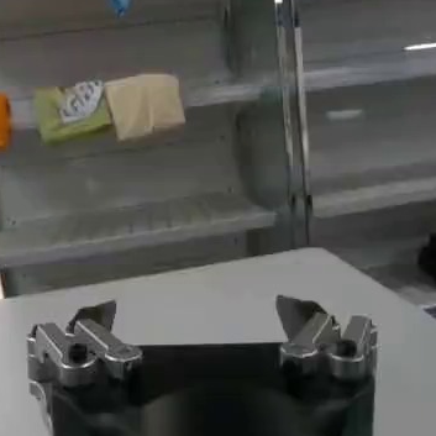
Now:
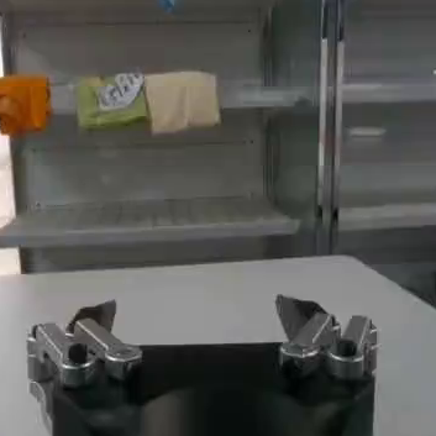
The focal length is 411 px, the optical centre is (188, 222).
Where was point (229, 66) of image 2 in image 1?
[192, 63]
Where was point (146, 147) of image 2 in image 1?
[116, 154]
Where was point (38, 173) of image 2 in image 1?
[10, 190]
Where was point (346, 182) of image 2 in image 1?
[317, 169]
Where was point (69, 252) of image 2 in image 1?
[50, 267]
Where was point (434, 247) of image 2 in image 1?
[413, 224]
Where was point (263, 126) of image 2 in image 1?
[233, 120]
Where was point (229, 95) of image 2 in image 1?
[192, 94]
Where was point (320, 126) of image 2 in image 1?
[286, 117]
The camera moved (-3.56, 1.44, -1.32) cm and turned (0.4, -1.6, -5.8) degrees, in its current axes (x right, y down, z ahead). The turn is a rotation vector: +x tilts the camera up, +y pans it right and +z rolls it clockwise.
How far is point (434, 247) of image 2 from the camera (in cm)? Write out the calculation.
Same point in image 1: (413, 224)
Lens distortion: small
Corrected for the turn = (413, 224) rotated by (-0.4, 1.6, 5.8) degrees = (427, 251)
Shift in x = 427 - 434 = -7 px, too small to triangulate
Estimated depth ≈ 156.3 cm
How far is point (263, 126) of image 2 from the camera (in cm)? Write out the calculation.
Same point in image 1: (233, 120)
Lens distortion: small
Corrected for the turn = (233, 120) rotated by (-0.4, 1.6, 5.8) degrees = (255, 128)
Shift in x = 255 - 263 = -8 px, too small to triangulate
Estimated depth ≈ 147.3 cm
